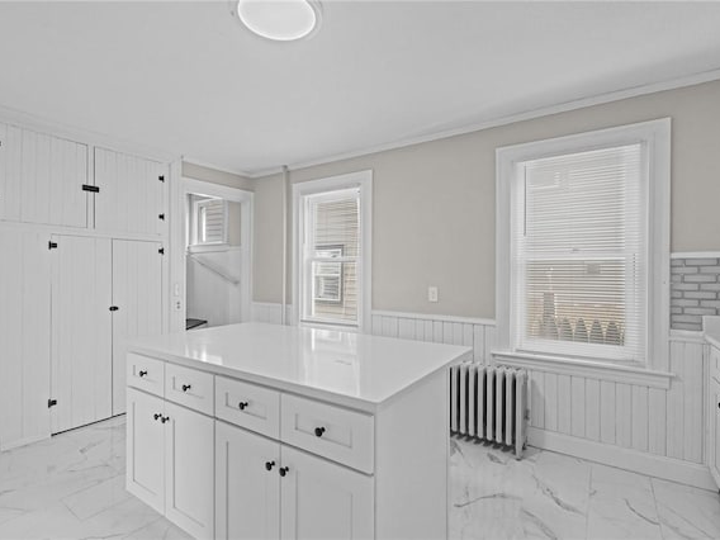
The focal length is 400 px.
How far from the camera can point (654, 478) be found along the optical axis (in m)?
2.50

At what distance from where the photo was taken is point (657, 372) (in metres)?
2.51

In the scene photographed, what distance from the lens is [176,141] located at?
3533 millimetres

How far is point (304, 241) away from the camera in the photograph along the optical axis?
438cm

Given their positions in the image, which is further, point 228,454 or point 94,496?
point 94,496

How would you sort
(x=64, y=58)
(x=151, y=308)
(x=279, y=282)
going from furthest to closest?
(x=279, y=282) → (x=151, y=308) → (x=64, y=58)

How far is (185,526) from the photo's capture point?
1777mm

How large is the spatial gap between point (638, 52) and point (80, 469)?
4132 mm

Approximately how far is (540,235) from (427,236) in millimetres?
890

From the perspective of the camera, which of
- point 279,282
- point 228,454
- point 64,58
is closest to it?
point 228,454

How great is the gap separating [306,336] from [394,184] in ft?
6.34

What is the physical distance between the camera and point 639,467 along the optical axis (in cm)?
256

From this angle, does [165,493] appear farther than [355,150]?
No

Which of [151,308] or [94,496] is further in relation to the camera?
[151,308]

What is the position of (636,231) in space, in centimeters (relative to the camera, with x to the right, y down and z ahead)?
(179, -25, 261)

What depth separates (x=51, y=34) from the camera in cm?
192

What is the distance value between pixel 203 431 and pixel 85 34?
6.50 feet

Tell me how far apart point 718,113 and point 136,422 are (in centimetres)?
366

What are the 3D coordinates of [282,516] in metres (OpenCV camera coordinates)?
(-0.29, 0.90, 1.45)

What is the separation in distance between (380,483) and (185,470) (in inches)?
40.5

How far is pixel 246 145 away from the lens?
367cm

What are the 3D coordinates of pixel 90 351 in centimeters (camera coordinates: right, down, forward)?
(-226, 68, 329)

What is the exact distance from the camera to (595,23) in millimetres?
1898
